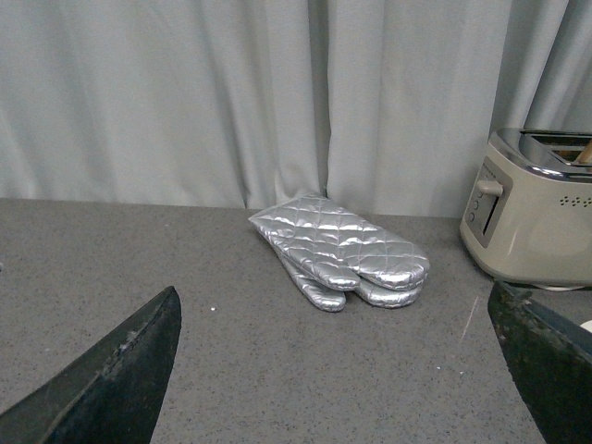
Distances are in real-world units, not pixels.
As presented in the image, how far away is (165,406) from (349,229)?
14.21 inches

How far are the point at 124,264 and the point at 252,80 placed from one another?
0.35 meters

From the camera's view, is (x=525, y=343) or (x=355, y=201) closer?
(x=525, y=343)

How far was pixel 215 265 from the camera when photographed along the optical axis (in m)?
0.57

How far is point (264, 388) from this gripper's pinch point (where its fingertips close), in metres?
0.33

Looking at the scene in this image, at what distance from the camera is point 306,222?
612 mm

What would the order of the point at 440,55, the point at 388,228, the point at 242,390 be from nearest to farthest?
the point at 242,390, the point at 440,55, the point at 388,228

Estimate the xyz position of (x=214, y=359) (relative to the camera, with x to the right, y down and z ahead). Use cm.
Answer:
(-9.4, 15.1, 42.2)

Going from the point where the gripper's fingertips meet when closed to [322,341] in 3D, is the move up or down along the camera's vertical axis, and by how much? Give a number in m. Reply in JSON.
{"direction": "down", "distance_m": 0.120}

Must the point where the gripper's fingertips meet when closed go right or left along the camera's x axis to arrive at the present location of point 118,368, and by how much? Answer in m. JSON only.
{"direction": "left", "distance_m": 0.044}

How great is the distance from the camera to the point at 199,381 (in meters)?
0.40

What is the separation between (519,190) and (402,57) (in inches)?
10.11

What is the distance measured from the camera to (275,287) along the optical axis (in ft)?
1.75

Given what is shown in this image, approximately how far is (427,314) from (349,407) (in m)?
0.18

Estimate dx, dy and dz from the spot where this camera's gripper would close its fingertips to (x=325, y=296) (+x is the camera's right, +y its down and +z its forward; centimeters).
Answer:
(2.9, 7.3, 39.1)

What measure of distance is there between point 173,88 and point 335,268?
1.273 ft

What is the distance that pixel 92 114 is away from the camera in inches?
24.56

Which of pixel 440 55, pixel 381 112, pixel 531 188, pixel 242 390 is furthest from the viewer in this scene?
pixel 381 112

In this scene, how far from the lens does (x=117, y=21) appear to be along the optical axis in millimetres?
545

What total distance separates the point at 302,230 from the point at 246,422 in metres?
0.31

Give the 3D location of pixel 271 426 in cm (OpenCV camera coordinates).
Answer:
(-2.4, 19.4, 35.7)

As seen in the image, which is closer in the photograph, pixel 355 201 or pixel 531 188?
pixel 531 188

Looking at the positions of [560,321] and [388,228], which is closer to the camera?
[560,321]

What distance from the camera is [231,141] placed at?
652mm

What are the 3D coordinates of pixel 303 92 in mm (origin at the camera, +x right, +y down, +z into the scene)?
(13, -213, 580)

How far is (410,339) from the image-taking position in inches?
18.00

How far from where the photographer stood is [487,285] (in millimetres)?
548
